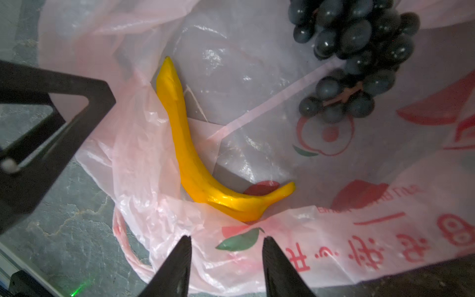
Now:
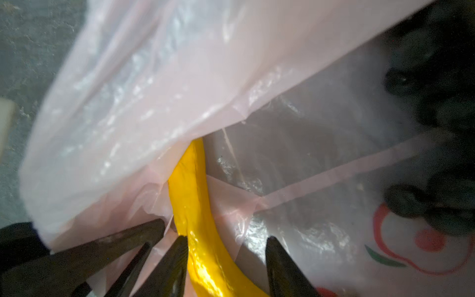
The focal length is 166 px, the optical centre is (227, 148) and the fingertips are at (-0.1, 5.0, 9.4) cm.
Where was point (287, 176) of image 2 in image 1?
[238, 111]
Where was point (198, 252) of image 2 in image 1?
[183, 159]
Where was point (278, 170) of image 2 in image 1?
[232, 107]
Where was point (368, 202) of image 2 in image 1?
[292, 118]
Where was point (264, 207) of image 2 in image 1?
[227, 133]
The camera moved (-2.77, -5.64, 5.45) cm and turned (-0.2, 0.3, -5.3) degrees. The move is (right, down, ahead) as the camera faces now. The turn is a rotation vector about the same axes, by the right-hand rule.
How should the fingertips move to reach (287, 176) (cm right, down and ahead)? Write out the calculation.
Match in image 1: (238, 111)
Lens distortion: small
Without the rotation = (238, 111) rotated by (0.2, -0.3, 5.3) degrees = (241, 112)
Shift in y = 112 - 176 = -64 px
Pixels from centre = 112 - 148 = -36 px
Depth = (focal length * move down - pixels from centre * move ahead) / shift = (166 * (-5.64) - (-36) * 5.45) / (-64) = (-936.24 - (-196.2)) / (-64) = -740.04 / (-64) = 11.6 cm
Right of the camera: about 4.2 cm
Down from the camera: about 1.8 cm
Offset = (right, down, depth) - fingertips = (4.2, 1.8, 11.6) - (-0.1, 5.0, 9.4) = (4.3, -3.2, 2.2) cm
Between the fingers? no
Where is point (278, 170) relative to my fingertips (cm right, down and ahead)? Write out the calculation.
Match in image 1: (232, 107)
Lens distortion: small, but non-square pixels can throw off triangulation
Depth by eye: about 12.3 cm
Right of the camera = (x - centre x) * depth / focal length = (278 - 227) * 12.3 / 166 = 3.8 cm
Down from the camera = (y - centre y) * depth / focal length = (170 - 148) * 12.3 / 166 = 1.6 cm
Offset = (right, down, depth) - fingertips = (3.8, 1.6, 12.3) - (-0.1, 5.0, 9.4) = (3.9, -3.4, 2.9) cm
Between the fingers? no
